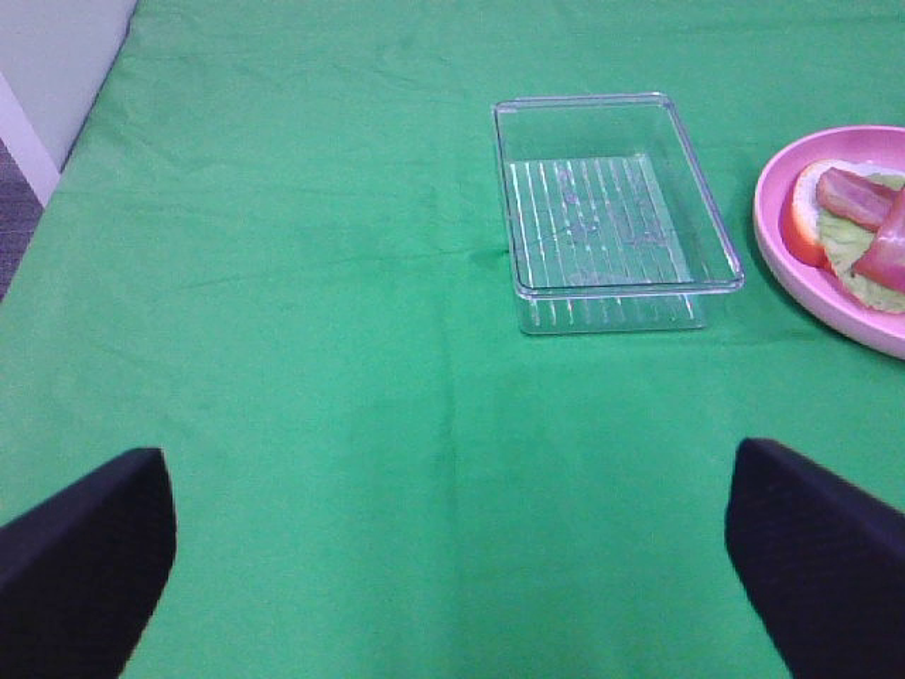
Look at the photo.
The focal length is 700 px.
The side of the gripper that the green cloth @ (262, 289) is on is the left.
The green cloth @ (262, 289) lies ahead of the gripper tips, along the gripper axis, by 35 centimetres.
